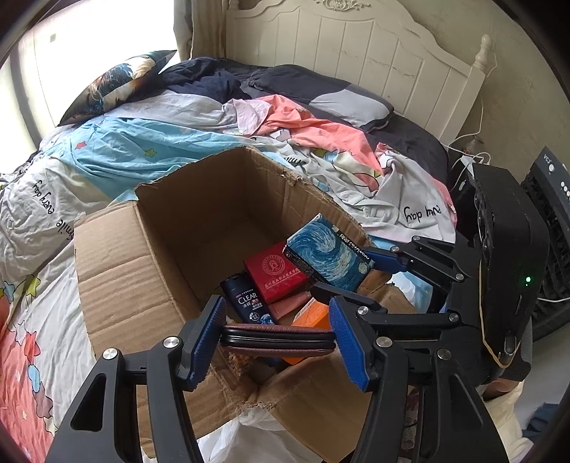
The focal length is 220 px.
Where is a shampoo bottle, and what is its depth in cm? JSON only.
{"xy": [249, 298], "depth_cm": 28.0}
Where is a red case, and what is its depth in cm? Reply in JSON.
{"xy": [275, 272], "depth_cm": 29.7}
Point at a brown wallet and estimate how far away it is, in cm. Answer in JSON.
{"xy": [278, 340], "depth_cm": 9.8}
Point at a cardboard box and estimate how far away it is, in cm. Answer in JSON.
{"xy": [150, 249], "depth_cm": 17.3}
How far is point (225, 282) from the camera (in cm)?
29.7
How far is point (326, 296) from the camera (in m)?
0.153
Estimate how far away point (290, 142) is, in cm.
51.0
